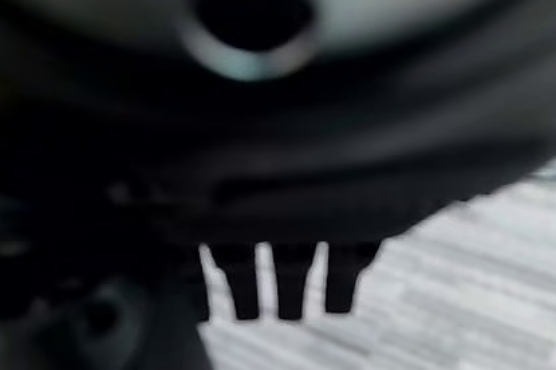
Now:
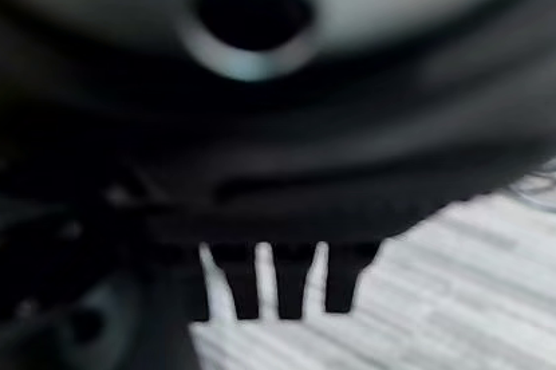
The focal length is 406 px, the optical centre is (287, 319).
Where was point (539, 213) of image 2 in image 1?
hidden
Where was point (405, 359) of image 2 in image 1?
[384, 341]
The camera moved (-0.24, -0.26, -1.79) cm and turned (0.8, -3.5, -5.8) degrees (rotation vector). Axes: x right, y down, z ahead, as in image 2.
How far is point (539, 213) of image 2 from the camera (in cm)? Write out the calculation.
In image 1: hidden, so can't triangulate
Depth by eye ≈ 64.9 cm
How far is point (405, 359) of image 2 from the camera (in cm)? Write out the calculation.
In image 1: (384, 341)
Lens distortion: small
With the camera's turn undone = (384, 341) rotated by (-0.8, 3.5, 5.8) degrees = (408, 358)
Shift in x = 408 − 405 = 3 px, too small to triangulate
Depth by eye ≈ 59.1 cm
